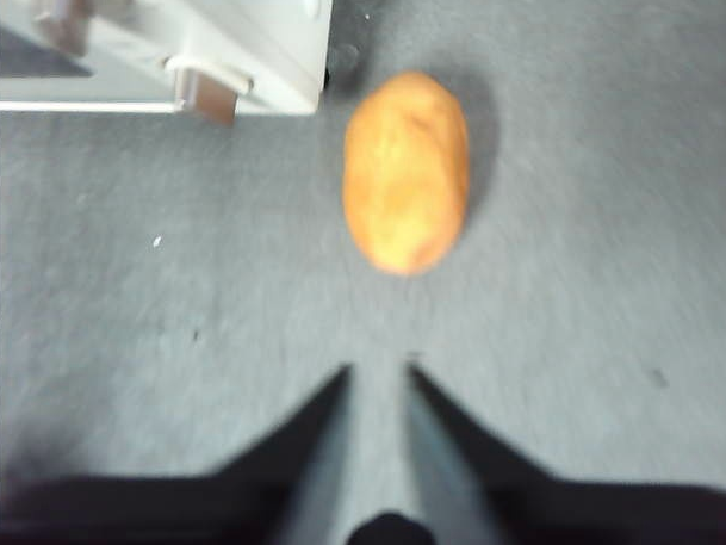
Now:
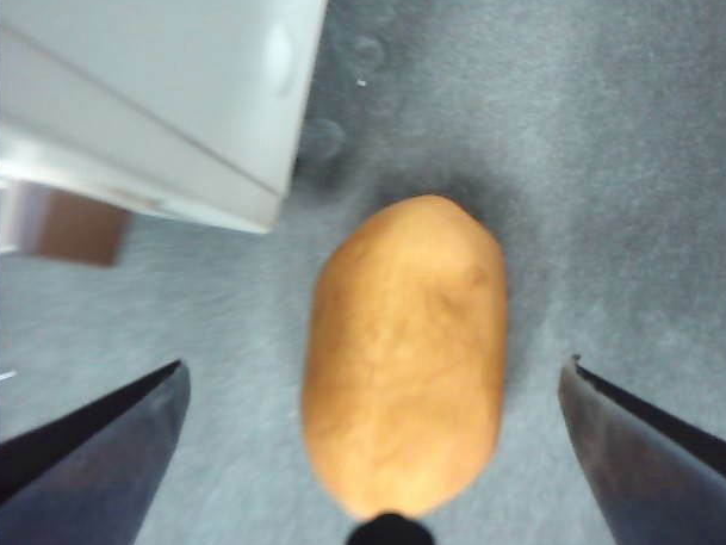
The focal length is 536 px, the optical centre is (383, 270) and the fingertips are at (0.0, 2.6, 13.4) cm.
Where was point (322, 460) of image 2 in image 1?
[359, 226]
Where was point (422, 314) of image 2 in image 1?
[403, 129]
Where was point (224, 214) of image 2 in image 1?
[289, 87]
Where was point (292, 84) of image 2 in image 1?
[321, 13]
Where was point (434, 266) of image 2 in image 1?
[409, 103]
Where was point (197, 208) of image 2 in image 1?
[274, 80]
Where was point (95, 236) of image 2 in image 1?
[223, 107]
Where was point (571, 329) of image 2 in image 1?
[515, 158]
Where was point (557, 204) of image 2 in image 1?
[500, 78]
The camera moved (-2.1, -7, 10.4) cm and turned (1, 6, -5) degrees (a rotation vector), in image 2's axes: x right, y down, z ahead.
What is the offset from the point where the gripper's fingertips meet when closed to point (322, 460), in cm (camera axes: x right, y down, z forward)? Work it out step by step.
In image 1: (359, 226)
Lens distortion: small
Corrected for the turn = (359, 226) rotated by (-1, -6, 5) degrees = (306, 231)
Parallax in y = 231 - 460 = -229 px
Pixels from centre = 231 - 270 = -39 px
Depth = (focal length * move down - pixels from centre * move ahead) / parallax = (536 * (-7) - (-39) * 10.4) / (-229) = (-3752 - (-405.6)) / (-229) = -3346.4 / (-229) = 14.6 cm
Right of the camera = (x - centre x) * depth / focal length = (322 - 383) * 14.6 / 536 = -1.7 cm
Down from the camera = (y - centre y) * depth / focal length = (460 - 270) * 14.6 / 536 = 5.2 cm
Offset = (right, down, depth) - fingertips = (-1.7, 5.2, 14.6) - (0.0, 2.6, 13.4) = (-1.7, 2.6, 1.2) cm
Between the fingers? no
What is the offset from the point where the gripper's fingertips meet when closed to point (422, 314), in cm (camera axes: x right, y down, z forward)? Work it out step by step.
In image 1: (403, 129)
Lens distortion: small
Corrected for the turn = (403, 129) rotated by (-1, -6, 5) degrees = (359, 139)
Parallax in y = 139 - 314 = -175 px
Pixels from centre = 139 - 270 = -131 px
Depth = (focal length * move down - pixels from centre * move ahead) / parallax = (536 * (-7) - (-131) * 10.4) / (-175) = (-3752 - (-1362.4)) / (-175) = -2389.6 / (-175) = 13.7 cm
Right of the camera = (x - centre x) * depth / focal length = (422 - 383) * 13.7 / 536 = 1.0 cm
Down from the camera = (y - centre y) * depth / focal length = (314 - 270) * 13.7 / 536 = 1.1 cm
Offset = (right, down, depth) - fingertips = (1.0, 1.1, 13.7) - (0.0, 2.6, 13.4) = (1.0, -1.5, 0.3) cm
Between the fingers? maybe
